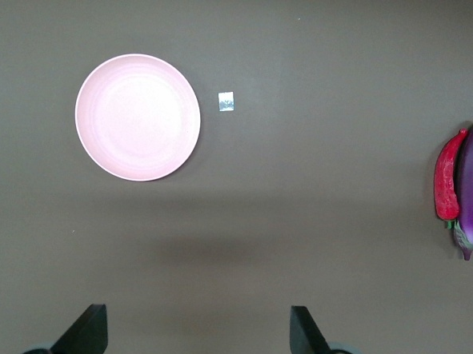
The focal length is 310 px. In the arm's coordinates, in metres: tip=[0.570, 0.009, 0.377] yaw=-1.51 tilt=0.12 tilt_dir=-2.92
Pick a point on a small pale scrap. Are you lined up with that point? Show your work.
Small pale scrap: at (226, 100)
Going straight down, the gripper lands at: (209, 186)
Offset right in the picture ≈ 0.033 m
Offset up in the picture ≈ 0.144 m
Picture right, in the arm's axes = (cos(yaw), sin(yaw)) = (cos(-1.51), sin(-1.51)) = (0.061, -0.998)
Picture up, in the arm's axes = (-sin(yaw), cos(yaw)) = (0.998, 0.061)
Move = offset right · picture right + offset up · picture up = 0.033 · (0.061, -0.998) + 0.144 · (0.998, 0.061) = (0.146, -0.024) m
Goal = tip + move = (0.570, 0.009) + (0.146, -0.024) = (0.716, -0.015) m
Length of the move = √(0.146² + (-0.024)²) = 0.148 m
Lined up (within 0.02 m)? 0.148 ≥ 0.02, so no
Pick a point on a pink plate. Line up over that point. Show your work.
Pink plate: at (138, 116)
Going straight down, the gripper lands at: (209, 186)
Offset right in the picture ≈ -0.114 m
Offset up in the picture ≈ 0.121 m
Picture right, in the arm's axes = (cos(yaw), sin(yaw)) = (cos(-1.51), sin(-1.51)) = (0.061, -0.998)
Picture up, in the arm's axes = (-sin(yaw), cos(yaw)) = (0.998, 0.061)
Move = offset right · picture right + offset up · picture up = -0.114 · (0.061, -0.998) + 0.121 · (0.998, 0.061) = (0.114, 0.121) m
Goal = tip + move = (0.570, 0.009) + (0.114, 0.121) = (0.684, 0.130) m
Length of the move = √(0.114² + 0.121²) = 0.166 m
Already lined up (within 0.02 m)? 0.166 ≥ 0.02, so no
